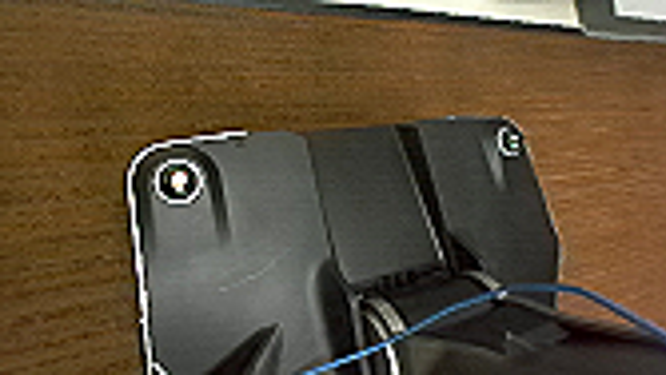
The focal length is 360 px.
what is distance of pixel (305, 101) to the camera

Around 65.4 cm

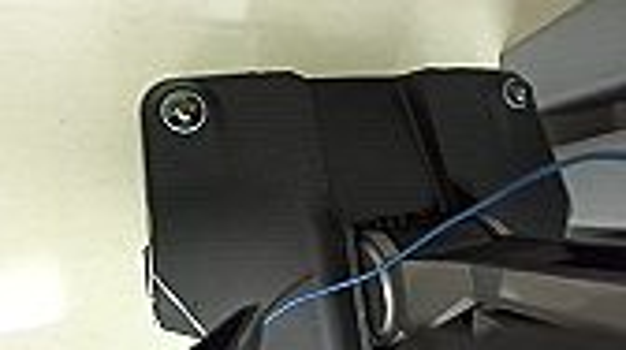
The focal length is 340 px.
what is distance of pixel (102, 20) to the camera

Around 69.1 cm

